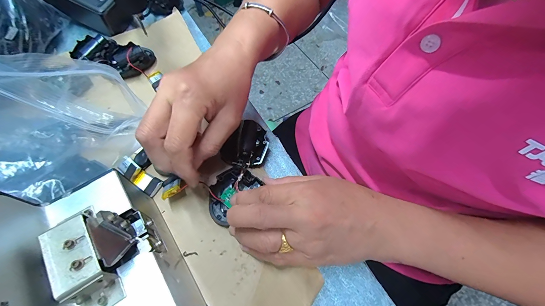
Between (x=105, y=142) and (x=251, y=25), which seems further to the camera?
(x=105, y=142)

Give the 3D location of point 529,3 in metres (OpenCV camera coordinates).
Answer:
(0.124, -0.072, 0.122)

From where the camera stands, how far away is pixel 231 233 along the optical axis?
10.01 inches

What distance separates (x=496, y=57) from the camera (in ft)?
0.466

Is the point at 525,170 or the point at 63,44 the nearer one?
the point at 525,170

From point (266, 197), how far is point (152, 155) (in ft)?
0.338

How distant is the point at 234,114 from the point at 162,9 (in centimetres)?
31.0

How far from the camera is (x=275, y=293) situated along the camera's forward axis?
0.220 metres

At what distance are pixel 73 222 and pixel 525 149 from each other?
27.6cm

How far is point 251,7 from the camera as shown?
0.275 meters

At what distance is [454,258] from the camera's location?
0.206 m

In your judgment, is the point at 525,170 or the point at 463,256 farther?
the point at 463,256

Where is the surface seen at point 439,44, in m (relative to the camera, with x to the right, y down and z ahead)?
(0.107, -0.070, 0.163)

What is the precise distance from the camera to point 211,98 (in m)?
0.207

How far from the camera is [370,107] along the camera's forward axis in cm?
21.2

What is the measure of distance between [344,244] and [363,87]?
0.434ft

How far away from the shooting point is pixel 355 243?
0.212m

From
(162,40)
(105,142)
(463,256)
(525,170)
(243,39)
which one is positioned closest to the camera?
(525,170)

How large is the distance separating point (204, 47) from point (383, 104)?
0.297 m

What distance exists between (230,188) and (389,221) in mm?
156

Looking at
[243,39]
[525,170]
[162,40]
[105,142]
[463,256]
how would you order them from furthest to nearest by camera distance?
[162,40], [105,142], [243,39], [463,256], [525,170]

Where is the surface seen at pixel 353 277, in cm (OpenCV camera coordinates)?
(7.6, 11.7, 23.6)

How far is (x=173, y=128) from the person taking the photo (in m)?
0.199
